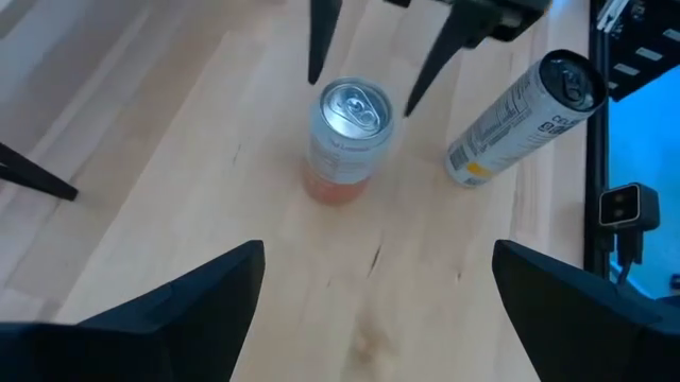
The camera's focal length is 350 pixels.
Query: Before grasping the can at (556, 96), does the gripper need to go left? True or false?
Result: false
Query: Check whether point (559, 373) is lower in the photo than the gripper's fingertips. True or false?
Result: true
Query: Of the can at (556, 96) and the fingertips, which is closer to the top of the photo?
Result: the can at (556, 96)
